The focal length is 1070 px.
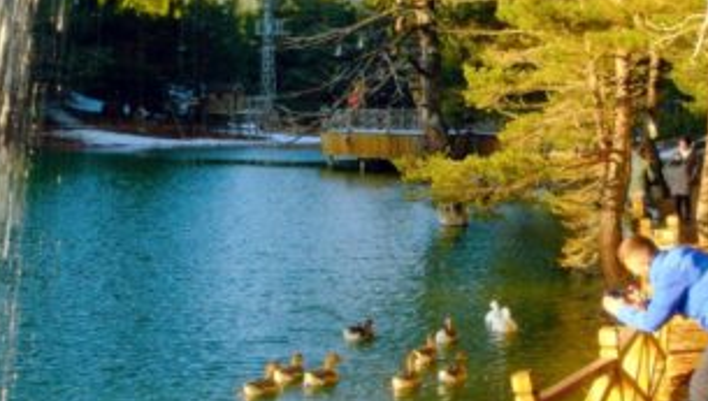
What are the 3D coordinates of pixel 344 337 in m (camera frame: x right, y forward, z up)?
(-0.13, 14.23, -1.80)

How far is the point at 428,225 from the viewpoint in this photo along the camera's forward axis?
2650 cm

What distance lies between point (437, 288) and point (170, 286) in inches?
176

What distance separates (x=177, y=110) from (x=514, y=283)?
171ft

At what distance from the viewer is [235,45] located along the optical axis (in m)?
67.2

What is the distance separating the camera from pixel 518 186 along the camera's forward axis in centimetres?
1430

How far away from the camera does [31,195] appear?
3371 cm

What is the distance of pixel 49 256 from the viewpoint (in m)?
20.8

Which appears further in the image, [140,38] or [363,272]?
[140,38]

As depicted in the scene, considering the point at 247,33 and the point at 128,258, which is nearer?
the point at 128,258

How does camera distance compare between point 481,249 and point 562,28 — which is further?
point 481,249

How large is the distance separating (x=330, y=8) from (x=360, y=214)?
34899mm

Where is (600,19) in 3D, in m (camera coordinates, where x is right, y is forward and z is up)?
(2.79, 12.22, 2.06)

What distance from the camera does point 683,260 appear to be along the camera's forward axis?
645cm

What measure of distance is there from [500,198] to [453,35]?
9.56 ft

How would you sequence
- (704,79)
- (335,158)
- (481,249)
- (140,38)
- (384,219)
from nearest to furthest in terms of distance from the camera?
(704,79) < (481,249) < (384,219) < (335,158) < (140,38)

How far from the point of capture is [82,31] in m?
57.7

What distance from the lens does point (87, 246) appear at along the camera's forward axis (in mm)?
22035

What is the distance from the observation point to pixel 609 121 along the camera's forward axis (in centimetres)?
1542

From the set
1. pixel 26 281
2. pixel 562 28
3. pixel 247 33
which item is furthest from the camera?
pixel 247 33

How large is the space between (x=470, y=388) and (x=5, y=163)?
3992 centimetres

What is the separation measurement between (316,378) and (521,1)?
5.16m

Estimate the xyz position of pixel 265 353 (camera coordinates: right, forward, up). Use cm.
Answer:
(-111, 1344, -191)
